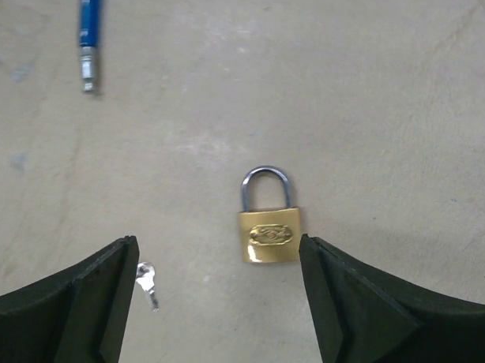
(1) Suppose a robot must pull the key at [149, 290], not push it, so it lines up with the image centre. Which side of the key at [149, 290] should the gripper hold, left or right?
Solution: right
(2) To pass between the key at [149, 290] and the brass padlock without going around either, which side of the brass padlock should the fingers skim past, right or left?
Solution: left
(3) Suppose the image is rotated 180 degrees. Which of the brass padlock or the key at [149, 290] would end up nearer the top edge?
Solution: the key
